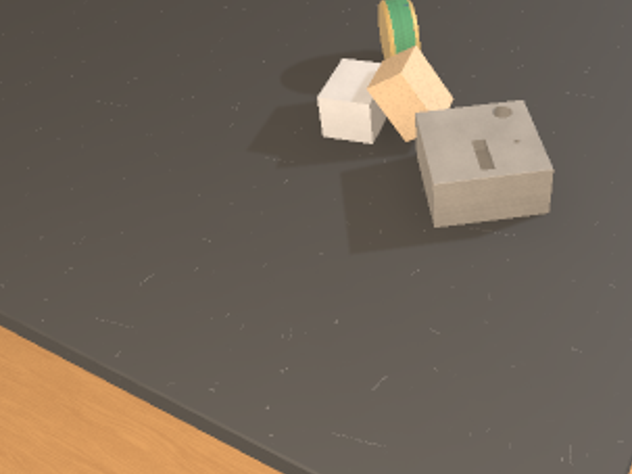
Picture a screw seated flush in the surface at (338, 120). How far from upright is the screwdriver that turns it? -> roughly 90 deg
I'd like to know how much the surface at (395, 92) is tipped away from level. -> roughly 90 deg
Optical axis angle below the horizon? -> roughly 44 deg
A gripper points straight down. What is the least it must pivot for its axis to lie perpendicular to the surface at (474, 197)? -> roughly 90 deg
